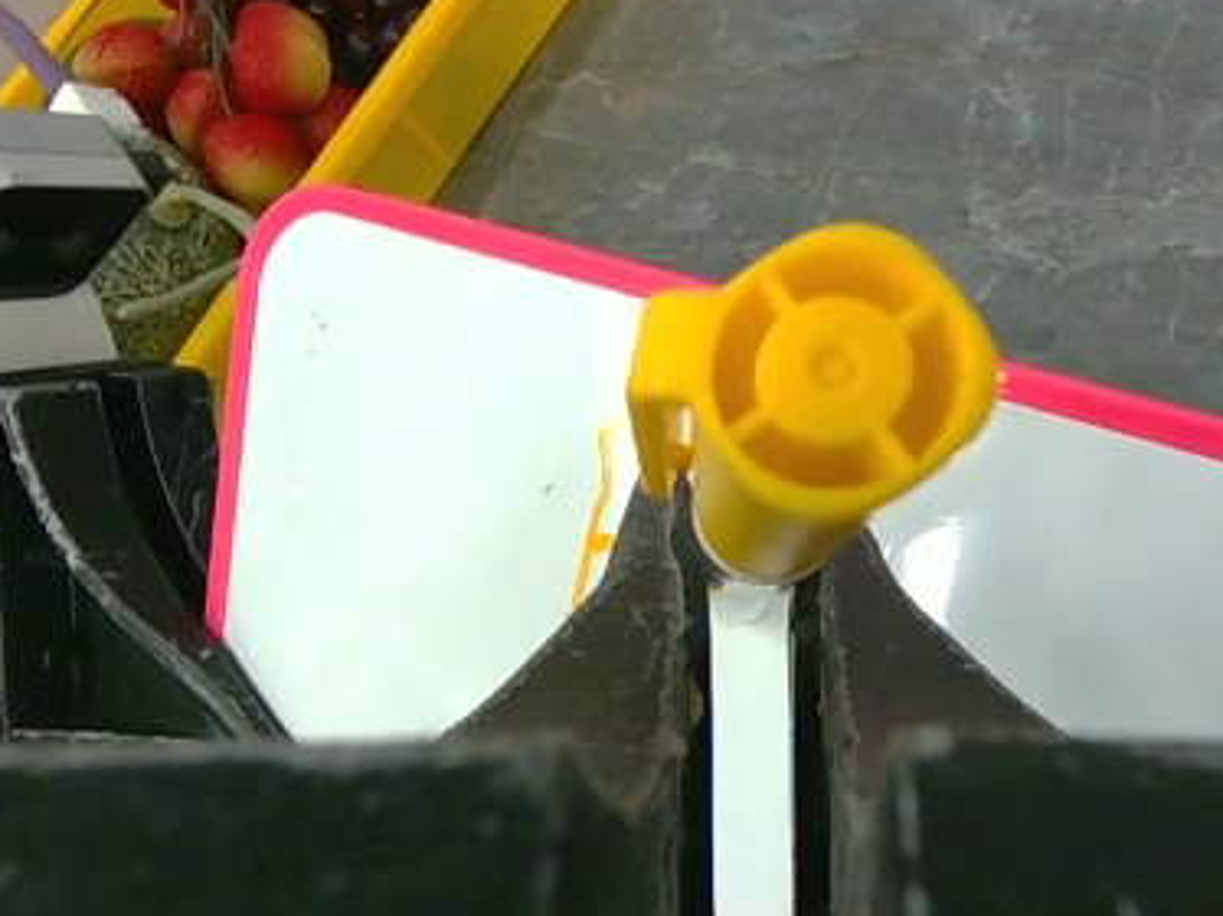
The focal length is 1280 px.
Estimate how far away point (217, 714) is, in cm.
26.9
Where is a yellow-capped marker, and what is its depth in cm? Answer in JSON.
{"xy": [815, 384], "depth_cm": 6.0}
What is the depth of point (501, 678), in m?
0.242
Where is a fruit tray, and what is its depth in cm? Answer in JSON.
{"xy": [443, 80], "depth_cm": 52.2}
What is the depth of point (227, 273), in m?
0.426
